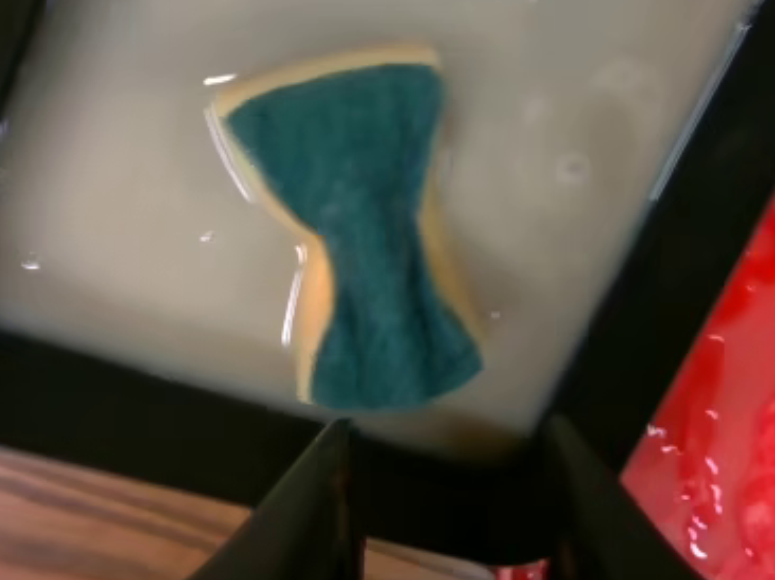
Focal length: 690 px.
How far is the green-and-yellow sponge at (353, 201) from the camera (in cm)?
18.6
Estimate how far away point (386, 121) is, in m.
0.178
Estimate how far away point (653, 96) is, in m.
0.203
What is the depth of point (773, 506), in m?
0.258
